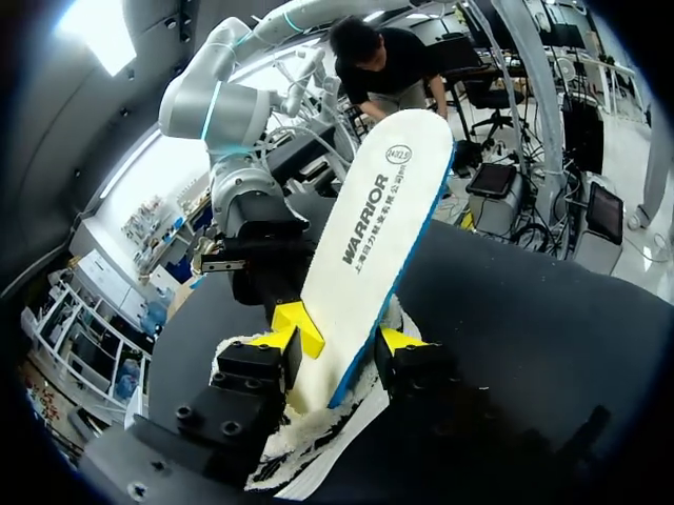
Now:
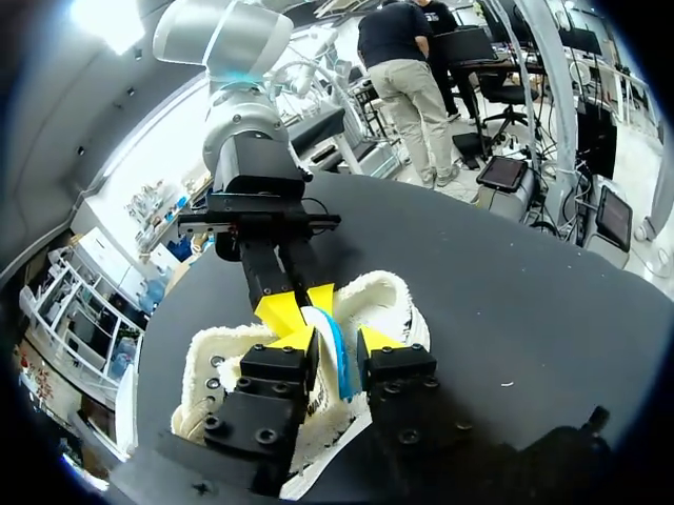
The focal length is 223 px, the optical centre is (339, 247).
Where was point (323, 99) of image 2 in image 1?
[314, 117]
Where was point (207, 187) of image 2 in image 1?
[204, 208]
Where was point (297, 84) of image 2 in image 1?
[287, 104]
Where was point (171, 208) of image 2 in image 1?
[168, 230]
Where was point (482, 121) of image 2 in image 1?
[471, 128]
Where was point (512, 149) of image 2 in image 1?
[500, 155]
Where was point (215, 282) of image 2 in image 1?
[222, 304]
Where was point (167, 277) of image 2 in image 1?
[168, 298]
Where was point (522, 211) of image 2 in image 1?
[513, 216]
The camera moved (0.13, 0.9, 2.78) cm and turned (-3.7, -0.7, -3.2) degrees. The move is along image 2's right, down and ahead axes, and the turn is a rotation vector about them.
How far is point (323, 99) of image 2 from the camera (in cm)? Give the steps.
Match in image 1: (314, 117)
Lens distortion: too large to triangulate
Depth by eye ≈ 160.5 cm
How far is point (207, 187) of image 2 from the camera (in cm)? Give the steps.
Match in image 1: (204, 208)
Lens distortion: too large to triangulate
Depth by eye ≈ 347.8 cm
